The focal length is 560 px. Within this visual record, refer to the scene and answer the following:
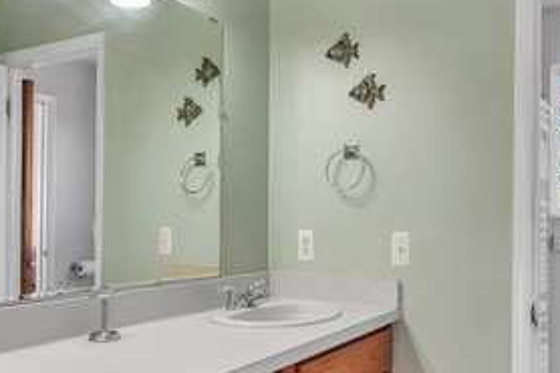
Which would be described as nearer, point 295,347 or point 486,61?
point 295,347

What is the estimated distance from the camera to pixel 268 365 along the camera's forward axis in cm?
132

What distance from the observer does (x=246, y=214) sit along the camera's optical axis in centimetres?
221

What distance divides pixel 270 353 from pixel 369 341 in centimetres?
59

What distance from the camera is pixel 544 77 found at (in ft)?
10.5

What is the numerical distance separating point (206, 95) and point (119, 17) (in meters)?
0.41

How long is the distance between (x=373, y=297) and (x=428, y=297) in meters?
0.20

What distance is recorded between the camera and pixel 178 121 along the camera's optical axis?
2.01 meters

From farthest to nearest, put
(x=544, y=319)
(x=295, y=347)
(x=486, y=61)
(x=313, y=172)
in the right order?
1. (x=544, y=319)
2. (x=313, y=172)
3. (x=486, y=61)
4. (x=295, y=347)

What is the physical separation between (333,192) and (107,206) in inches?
32.7

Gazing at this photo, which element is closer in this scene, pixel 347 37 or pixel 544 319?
pixel 347 37

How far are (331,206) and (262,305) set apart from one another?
46 cm

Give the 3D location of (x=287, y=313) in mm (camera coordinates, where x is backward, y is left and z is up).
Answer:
(-2062, -33, -472)

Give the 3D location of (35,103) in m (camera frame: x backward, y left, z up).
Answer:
(-1.56, 0.63, 0.21)

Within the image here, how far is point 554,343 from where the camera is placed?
2.99 meters

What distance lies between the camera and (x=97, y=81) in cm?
173

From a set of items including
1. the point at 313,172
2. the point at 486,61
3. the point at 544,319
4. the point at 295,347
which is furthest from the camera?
the point at 544,319

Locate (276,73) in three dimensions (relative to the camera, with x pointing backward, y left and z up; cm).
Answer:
(-235, 0, 45)

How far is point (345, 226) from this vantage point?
2.13m

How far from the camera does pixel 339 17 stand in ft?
7.18

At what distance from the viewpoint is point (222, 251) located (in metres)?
2.08

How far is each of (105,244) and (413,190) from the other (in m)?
1.04

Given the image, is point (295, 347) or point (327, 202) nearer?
point (295, 347)
